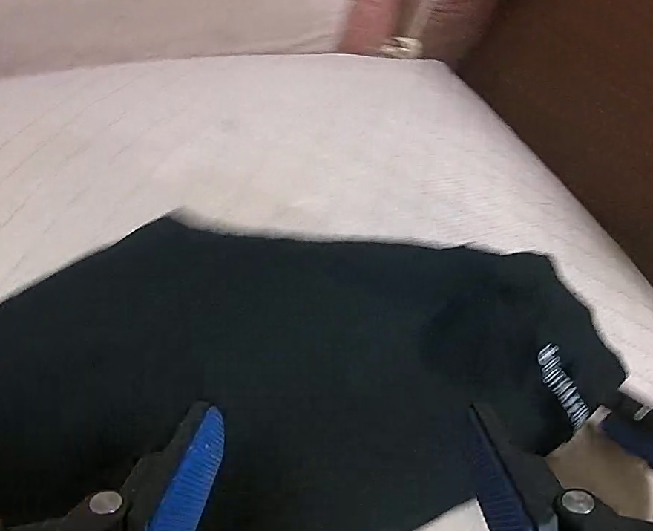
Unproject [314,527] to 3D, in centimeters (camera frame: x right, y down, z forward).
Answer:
(-0.6, 12.0, 18.5)

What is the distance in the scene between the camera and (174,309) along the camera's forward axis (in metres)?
0.244

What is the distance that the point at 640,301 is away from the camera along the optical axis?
0.419 m

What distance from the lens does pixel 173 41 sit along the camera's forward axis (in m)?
0.470

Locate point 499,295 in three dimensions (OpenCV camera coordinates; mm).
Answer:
(112, 19, 280)

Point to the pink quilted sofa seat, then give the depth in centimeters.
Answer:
(124, 148), 33.9 centimeters

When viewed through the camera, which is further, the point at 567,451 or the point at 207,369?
the point at 567,451

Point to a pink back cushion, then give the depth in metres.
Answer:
(87, 0), 0.388 metres

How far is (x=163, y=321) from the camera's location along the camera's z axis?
0.237m

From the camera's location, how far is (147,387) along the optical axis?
0.686ft

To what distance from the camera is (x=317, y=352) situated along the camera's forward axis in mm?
251

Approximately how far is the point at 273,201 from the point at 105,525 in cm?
29.7

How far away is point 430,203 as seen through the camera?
39.7cm

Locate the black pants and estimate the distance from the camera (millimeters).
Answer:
(235, 356), 236 millimeters

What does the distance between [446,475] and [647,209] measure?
18.25 inches

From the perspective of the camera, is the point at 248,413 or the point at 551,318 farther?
the point at 551,318

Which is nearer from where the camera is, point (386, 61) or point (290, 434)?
point (290, 434)

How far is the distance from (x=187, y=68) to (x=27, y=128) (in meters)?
0.196

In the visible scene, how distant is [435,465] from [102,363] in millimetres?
182

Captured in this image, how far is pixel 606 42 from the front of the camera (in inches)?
19.19
